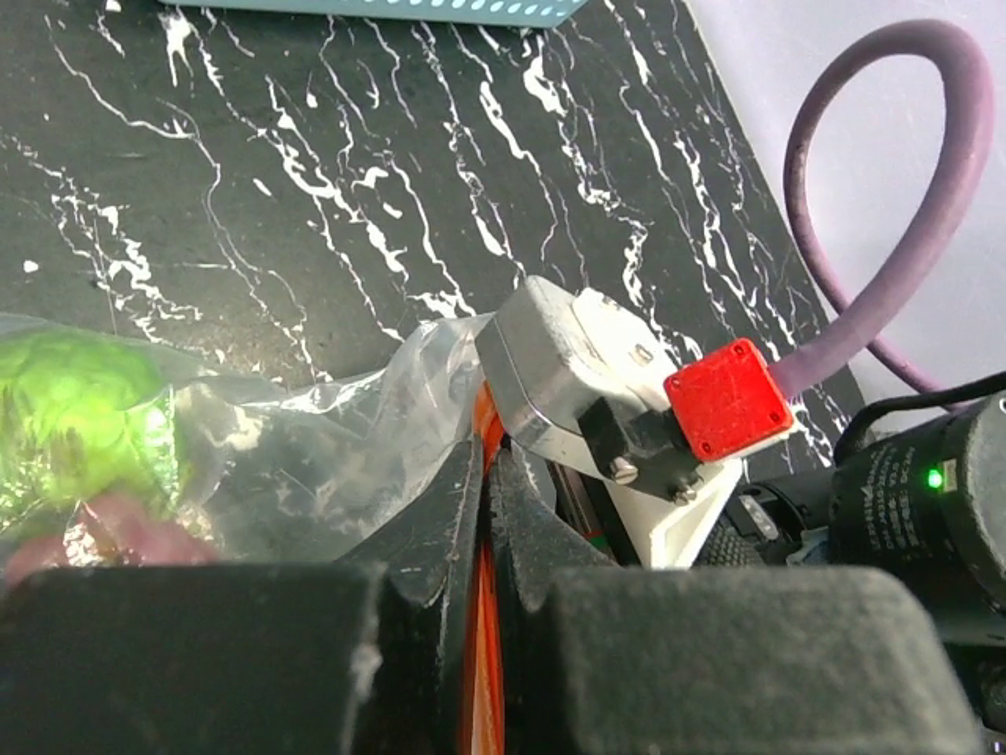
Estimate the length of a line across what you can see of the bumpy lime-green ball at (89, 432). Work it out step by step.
Actual span ~ 6.3 cm
Endpoints: (89, 334), (89, 497)
Span in pixels = 497 - 334 = 163 px
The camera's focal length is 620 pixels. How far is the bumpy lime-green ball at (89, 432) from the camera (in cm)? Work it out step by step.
Distance = focal length * actual span / span in pixels = 620 * 6.3 / 163 = 24.0 cm
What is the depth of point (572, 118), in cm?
43.3
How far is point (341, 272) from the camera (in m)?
0.310
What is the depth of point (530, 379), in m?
0.127
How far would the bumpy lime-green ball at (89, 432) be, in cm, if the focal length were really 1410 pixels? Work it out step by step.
Distance = focal length * actual span / span in pixels = 1410 * 6.3 / 163 = 54.5 cm
